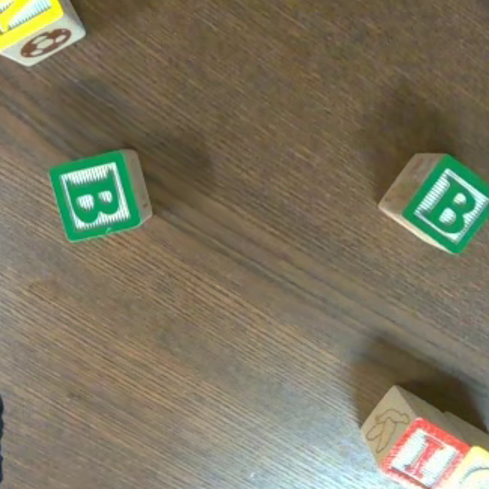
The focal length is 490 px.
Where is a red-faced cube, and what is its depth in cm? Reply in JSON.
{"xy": [417, 446], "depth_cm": 21.0}
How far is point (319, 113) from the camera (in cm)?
21.5
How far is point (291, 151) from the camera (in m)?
0.22
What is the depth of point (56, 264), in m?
0.22
